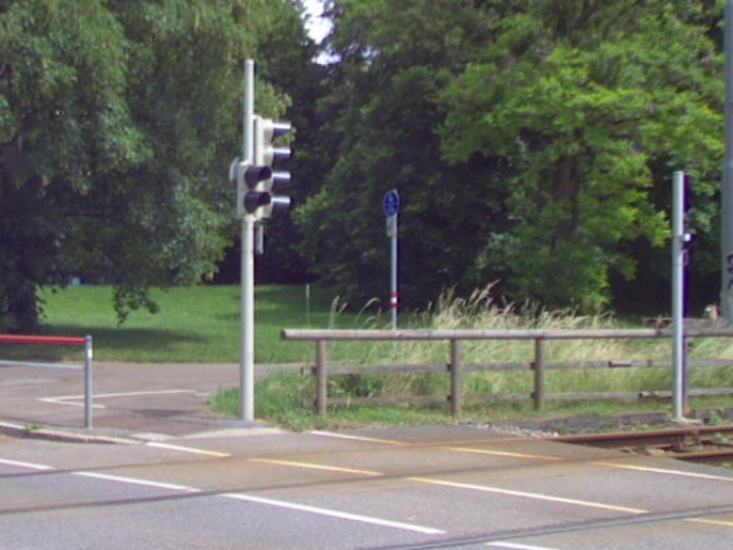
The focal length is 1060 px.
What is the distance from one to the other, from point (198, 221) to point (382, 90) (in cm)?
1877

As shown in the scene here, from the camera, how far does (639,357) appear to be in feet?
55.3

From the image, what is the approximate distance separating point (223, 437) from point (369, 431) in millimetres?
1452

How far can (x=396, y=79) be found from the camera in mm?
37612

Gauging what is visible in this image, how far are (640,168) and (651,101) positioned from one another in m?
4.09

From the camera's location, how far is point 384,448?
938cm

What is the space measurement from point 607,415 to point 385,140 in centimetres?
2316

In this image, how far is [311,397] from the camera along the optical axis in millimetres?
12208

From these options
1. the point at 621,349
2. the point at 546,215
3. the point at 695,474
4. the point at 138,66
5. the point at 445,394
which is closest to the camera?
the point at 695,474

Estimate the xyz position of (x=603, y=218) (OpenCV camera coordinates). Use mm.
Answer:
(6213, -1507, 31662)

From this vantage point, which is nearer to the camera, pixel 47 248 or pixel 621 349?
pixel 621 349

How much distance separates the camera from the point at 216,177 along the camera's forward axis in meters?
22.0

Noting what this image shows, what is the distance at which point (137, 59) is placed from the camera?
1897cm

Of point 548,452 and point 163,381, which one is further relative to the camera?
point 163,381

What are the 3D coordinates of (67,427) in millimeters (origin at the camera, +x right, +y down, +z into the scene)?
(-2822, 1429, 9871)

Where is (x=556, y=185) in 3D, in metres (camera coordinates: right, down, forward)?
(5.81, -2.80, 36.75)

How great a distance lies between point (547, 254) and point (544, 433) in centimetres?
2034

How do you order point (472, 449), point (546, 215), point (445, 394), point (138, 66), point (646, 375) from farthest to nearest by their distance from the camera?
point (546, 215)
point (138, 66)
point (646, 375)
point (445, 394)
point (472, 449)

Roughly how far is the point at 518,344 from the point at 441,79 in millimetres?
19787

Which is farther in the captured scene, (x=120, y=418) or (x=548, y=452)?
(x=120, y=418)

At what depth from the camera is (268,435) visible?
10.1m

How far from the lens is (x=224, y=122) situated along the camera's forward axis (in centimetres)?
2307

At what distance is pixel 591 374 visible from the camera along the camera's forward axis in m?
15.8
